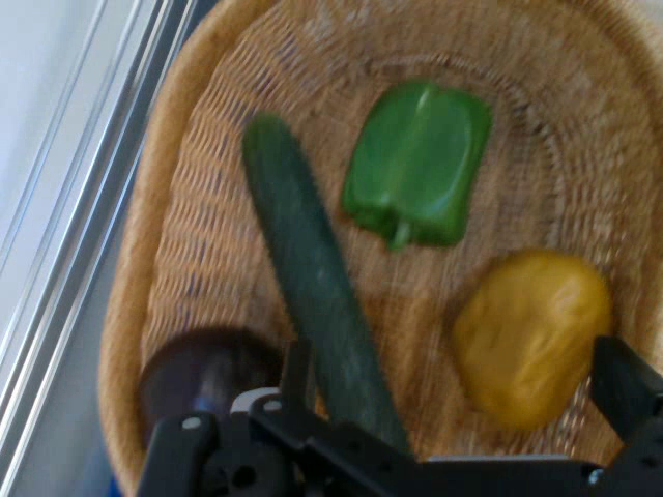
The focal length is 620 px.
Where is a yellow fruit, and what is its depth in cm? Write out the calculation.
Pixel: (531, 333)
Edge pixels: (479, 411), (580, 257)
Size in the image = sqrt((580 - 479)**2 + (411 - 257)**2) = 184 px
True size ~ 9.0 cm
Depth = focal length * true size / size in the image = 620 * 9.0 / 184 = 30.3 cm
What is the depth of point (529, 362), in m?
0.285
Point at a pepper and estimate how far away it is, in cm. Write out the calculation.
Pixel: (416, 163)
Edge pixels: (395, 249), (434, 84)
Size in the image = sqrt((434 - 395)**2 + (249 - 84)**2) = 170 px
True size ~ 8.5 cm
Depth = focal length * true size / size in the image = 620 * 8.5 / 170 = 31.0 cm
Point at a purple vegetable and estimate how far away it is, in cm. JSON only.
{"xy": [207, 374], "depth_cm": 30.8}
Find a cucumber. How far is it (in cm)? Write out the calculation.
Pixel: (316, 280)
Edge pixels: (285, 302), (349, 279)
Size in the image = sqrt((349 - 285)**2 + (302 - 279)**2) = 68 px
True size ~ 3.6 cm
Depth = focal length * true size / size in the image = 620 * 3.6 / 68 = 32.8 cm
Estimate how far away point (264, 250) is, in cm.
38.0
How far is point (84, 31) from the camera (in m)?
0.441
